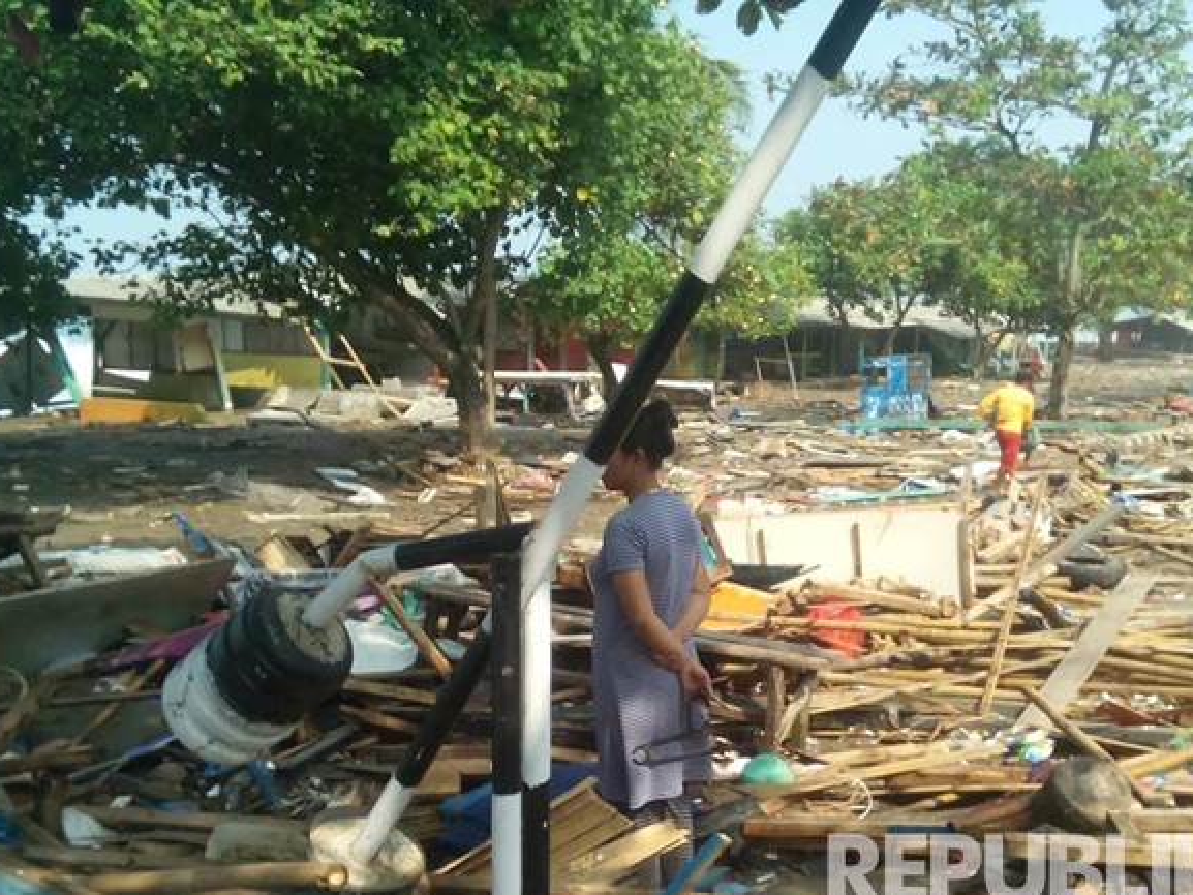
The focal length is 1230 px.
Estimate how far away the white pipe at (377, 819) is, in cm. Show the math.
Edge pixels: (404, 785), (353, 863)
Real size ≈ 21.2 cm
Apparent size = √((404 - 353)² + (863 - 785)²) = 93 px
Depth = focal length · real size / apparent size = 1230 · 21.2 / 93 = 280.4 cm
